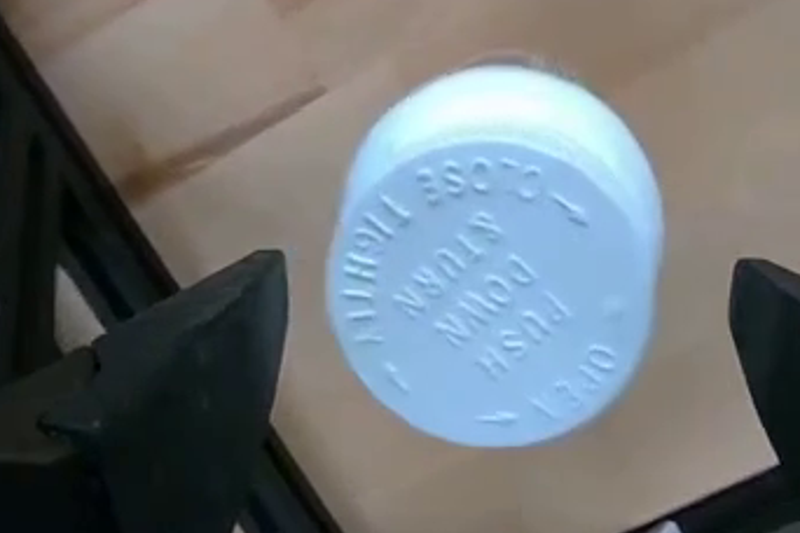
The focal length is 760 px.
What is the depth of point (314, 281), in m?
0.26
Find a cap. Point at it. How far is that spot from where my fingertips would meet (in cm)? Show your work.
Where the fingertips would meet: at (521, 296), depth ≈ 11.0 cm
Cap: at (501, 230), depth ≈ 11.3 cm
Ahead = object depth − fingertip depth = 11.3 − 11.0 = 0.3 cm
Right of the fingertips ≈ -0.3 cm
Down from the fingertips ≈ -0.9 cm
Distance = √(ahead² + right² + down²) = √(0.3² + (-0.3)² + (-0.9)²) = 1.0 cm
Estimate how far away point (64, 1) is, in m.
0.25
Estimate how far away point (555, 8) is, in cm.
23.4
